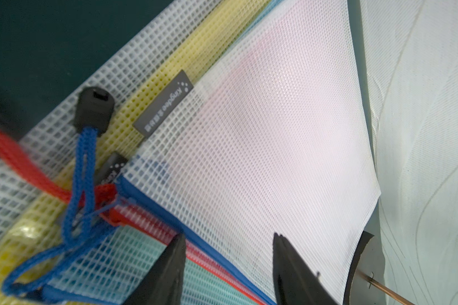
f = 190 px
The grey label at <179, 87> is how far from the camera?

About 9.7 cm.

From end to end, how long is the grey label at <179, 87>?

close to 3.5 cm

